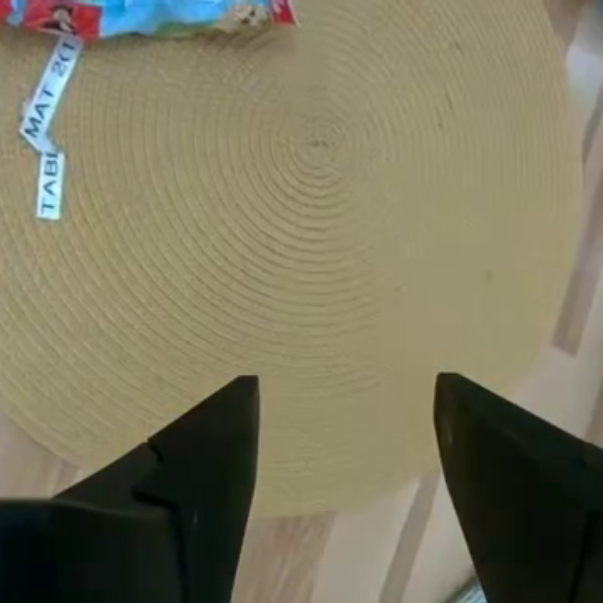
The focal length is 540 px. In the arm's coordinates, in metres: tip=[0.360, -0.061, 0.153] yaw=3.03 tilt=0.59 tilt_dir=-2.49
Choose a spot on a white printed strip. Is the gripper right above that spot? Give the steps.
White printed strip: at (39, 109)
Going straight down, the gripper lands at: (178, 363)
Offset right in the picture ~ -0.060 m
Offset up in the picture ~ 0.107 m
Picture right, in the arm's axes = (cos(yaw), sin(yaw)) = (cos(3.03), sin(3.03)) = (-0.994, 0.111)
Picture up, in the arm's axes = (-sin(yaw), cos(yaw)) = (-0.111, -0.994)
Move = offset right * picture right + offset up * picture up = -0.060 * (-0.994, 0.111) + 0.107 * (-0.111, -0.994) = (0.048, -0.113) m
Target = tip + move = (0.360, -0.061) + (0.048, -0.113) = (0.408, -0.174) m
Length of the move = sqrt(0.048**2 + (-0.113)**2) = 0.123 m
Lined up (within 0.02 m)? 0.123 >= 0.02, so no
